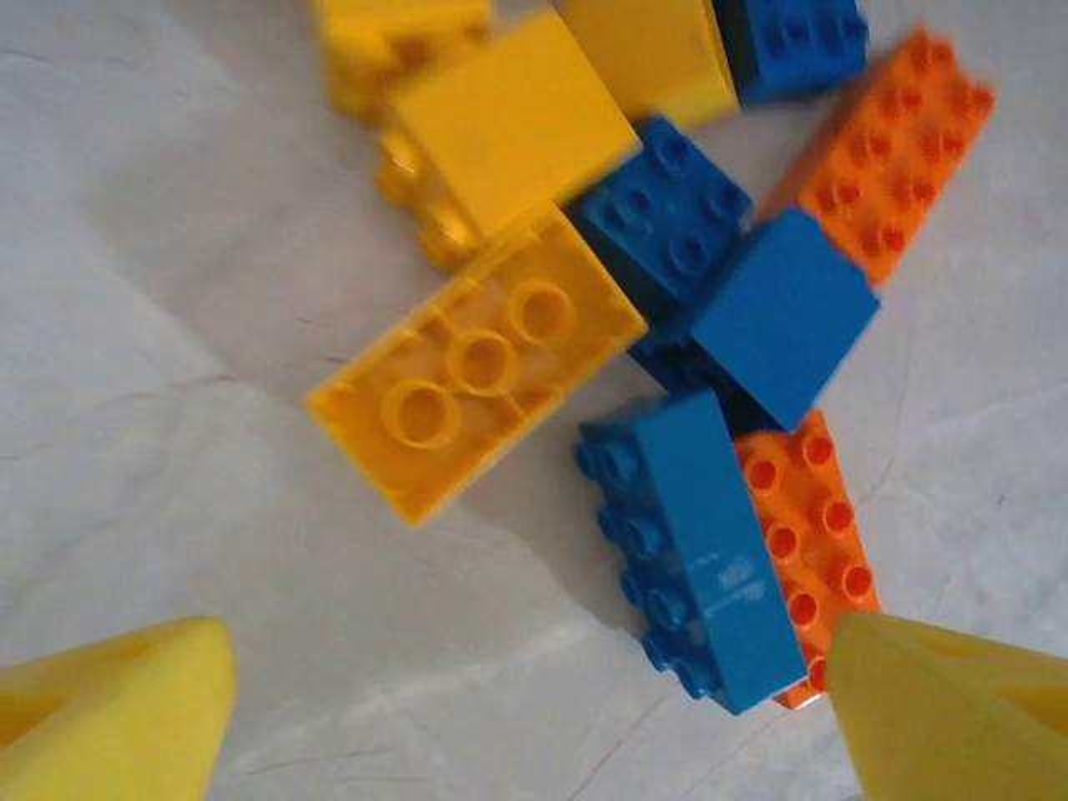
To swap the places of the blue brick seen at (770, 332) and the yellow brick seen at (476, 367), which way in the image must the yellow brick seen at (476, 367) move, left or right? right
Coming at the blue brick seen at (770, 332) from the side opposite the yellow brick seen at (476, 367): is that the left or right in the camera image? right
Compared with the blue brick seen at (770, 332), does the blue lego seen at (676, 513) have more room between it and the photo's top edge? yes
